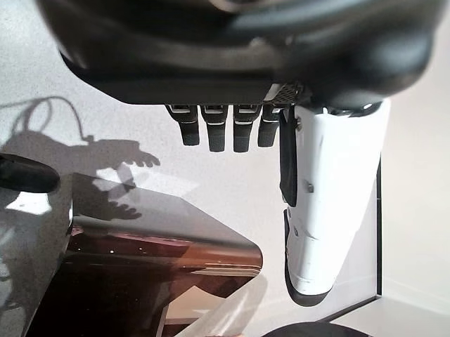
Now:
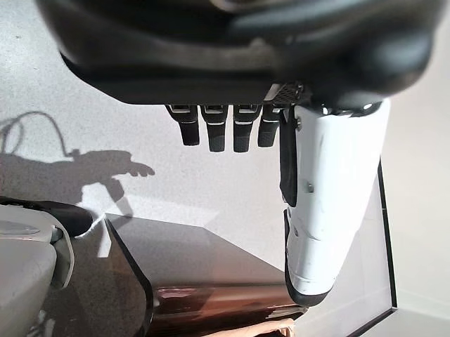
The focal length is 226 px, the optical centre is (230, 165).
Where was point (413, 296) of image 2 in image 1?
[398, 285]
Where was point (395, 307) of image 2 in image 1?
[379, 294]
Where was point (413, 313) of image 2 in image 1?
[397, 302]
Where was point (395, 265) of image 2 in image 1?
[384, 254]
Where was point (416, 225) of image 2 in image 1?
[409, 216]
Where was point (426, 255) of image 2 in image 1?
[415, 246]
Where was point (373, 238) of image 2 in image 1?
[364, 226]
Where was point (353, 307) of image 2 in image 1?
[335, 290]
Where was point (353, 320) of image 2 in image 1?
[334, 303]
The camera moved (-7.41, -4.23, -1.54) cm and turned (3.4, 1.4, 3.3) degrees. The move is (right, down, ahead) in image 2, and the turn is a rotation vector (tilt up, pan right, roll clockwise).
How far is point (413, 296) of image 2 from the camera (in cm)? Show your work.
Same point in image 1: (398, 285)
Lens distortion: small
With the camera's turn undone = (398, 285) rotated by (-3.4, -1.4, -3.3) degrees = (402, 290)
Parallax in x = 402 - 413 = -11 px
Pixels from centre = 402 - 230 = 172 px
Depth = (focal length * move right - pixels from centre * move ahead) / parallax = (226 * (-7.41) - 172 * (-1.54)) / (-11) = (-1674.66 - (-264.88)) / (-11) = -1409.78 / (-11) = 128.2 cm
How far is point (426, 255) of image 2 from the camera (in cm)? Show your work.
Same point in image 1: (415, 246)
Lens distortion: small
With the camera's turn undone = (415, 246) rotated by (-3.4, -1.4, -3.3) degrees = (415, 249)
Parallax in x = 415 - 426 = -11 px
Pixels from centre = 415 - 230 = 185 px
Depth = (focal length * move right - pixels from centre * move ahead) / parallax = (226 * (-7.41) - 185 * (-1.54)) / (-11) = (-1674.66 - (-284.9)) / (-11) = -1389.76 / (-11) = 126.3 cm
